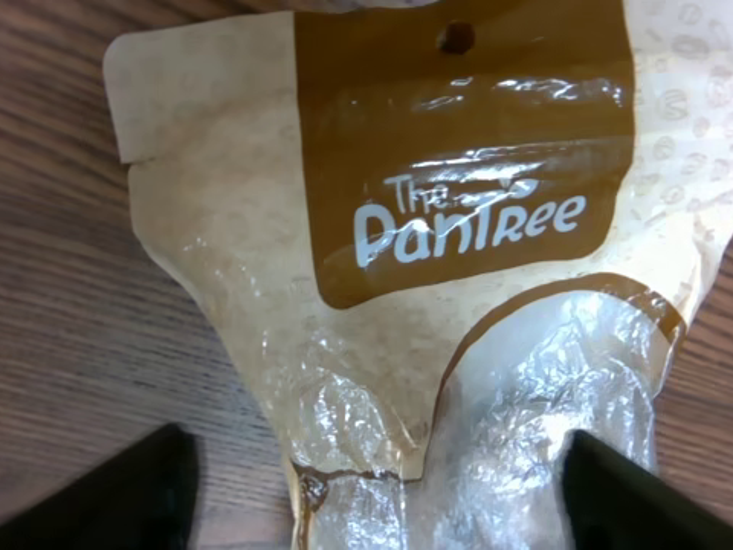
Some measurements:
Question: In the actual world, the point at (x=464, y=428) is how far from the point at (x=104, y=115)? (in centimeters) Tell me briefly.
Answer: Around 11.4 cm.

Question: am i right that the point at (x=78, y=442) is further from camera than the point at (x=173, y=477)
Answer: yes

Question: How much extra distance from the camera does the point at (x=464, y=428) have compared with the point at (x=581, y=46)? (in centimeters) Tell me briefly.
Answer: It's 2.1 cm deeper.

